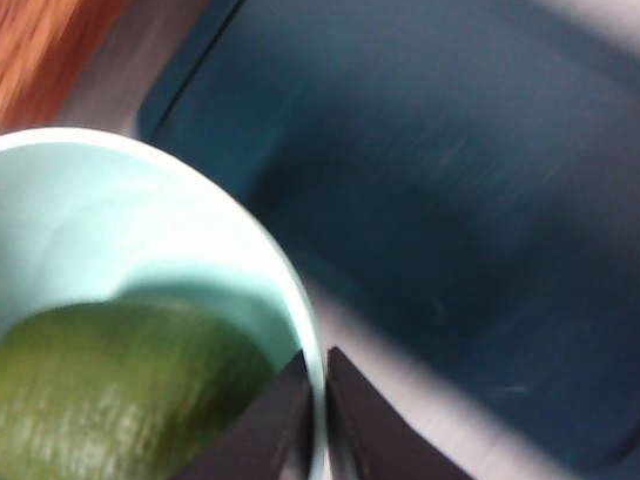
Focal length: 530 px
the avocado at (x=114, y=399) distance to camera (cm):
12
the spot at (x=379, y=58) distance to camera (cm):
24
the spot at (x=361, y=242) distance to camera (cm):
23
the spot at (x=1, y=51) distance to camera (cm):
20
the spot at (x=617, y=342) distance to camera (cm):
21
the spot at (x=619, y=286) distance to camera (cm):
21
